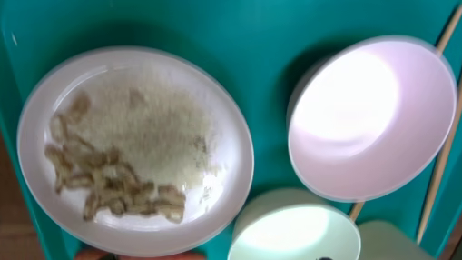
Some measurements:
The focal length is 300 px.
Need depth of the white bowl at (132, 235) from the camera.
28.2 centimetres
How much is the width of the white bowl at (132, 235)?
18.3 centimetres
